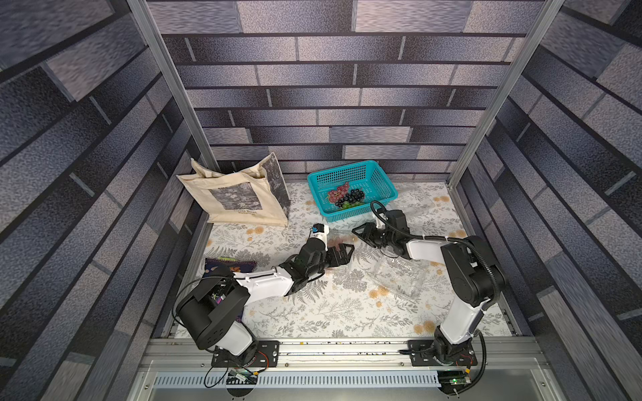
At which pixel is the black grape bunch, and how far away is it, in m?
(354, 195), 1.128 m
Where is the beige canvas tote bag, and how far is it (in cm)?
(259, 194), 94.8 cm
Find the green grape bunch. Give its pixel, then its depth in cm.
(346, 205), 108.3 cm
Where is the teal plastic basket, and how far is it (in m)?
(340, 192), 1.147 m
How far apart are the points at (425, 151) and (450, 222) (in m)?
0.35
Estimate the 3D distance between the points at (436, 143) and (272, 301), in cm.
97.1
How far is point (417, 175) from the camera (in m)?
1.27
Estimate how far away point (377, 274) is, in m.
0.92
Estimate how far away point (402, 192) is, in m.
1.20
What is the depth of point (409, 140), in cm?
110.4
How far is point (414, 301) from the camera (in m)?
0.86
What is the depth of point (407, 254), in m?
0.73
